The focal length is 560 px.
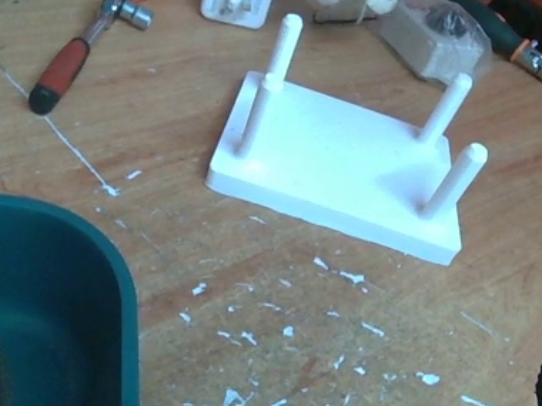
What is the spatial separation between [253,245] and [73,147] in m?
0.122

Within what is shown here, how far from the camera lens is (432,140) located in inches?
15.66

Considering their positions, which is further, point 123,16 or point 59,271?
point 123,16

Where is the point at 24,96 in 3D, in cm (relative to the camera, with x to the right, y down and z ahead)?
(-15.5, -6.8, 34.5)

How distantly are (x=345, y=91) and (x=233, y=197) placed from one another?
0.561 feet

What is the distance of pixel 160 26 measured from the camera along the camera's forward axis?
0.446 metres

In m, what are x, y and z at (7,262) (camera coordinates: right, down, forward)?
(-0.105, 0.024, 0.222)

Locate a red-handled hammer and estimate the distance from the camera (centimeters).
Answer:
[73,56], 35.6 centimeters

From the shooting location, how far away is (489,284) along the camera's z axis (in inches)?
13.60

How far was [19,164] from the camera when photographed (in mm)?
306

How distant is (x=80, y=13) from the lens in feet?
1.398

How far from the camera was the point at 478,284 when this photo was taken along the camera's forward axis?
0.342 m

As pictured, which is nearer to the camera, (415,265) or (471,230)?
(415,265)

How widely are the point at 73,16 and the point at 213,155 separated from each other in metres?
0.177

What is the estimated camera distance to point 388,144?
39.2 cm

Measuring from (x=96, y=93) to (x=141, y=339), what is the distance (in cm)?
18.4

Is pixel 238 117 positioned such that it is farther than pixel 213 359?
Yes

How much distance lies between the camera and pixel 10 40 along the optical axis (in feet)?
1.243
